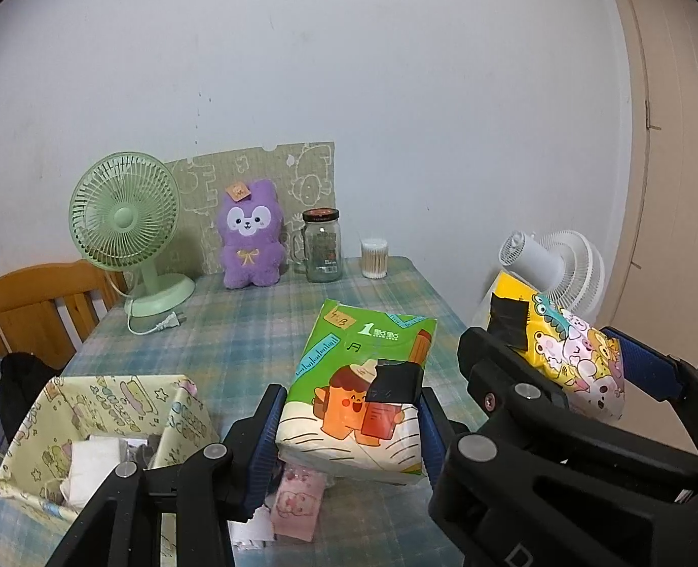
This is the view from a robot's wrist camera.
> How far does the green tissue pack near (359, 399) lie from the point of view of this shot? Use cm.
Close to 10.3 cm.
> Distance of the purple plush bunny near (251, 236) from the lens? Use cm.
59.1 cm.
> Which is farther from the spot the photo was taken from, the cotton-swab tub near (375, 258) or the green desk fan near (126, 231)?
It would be the cotton-swab tub.
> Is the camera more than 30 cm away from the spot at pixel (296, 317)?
yep
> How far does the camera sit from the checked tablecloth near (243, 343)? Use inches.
I'd estimate 17.6 in.
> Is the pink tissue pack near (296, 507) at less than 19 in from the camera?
yep
